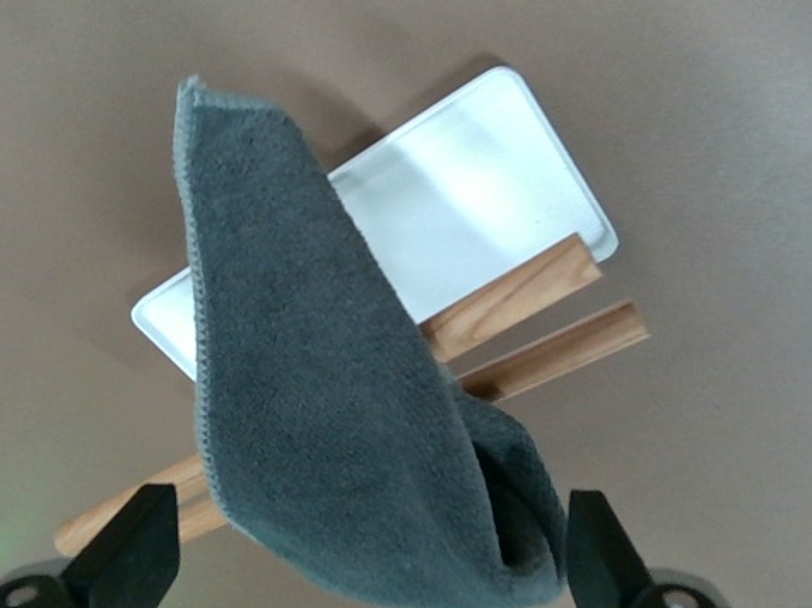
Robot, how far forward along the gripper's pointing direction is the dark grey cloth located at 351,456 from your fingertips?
3.1 cm.
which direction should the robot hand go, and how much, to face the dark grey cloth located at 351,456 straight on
Left: 0.9 cm, up: 0.6 cm.
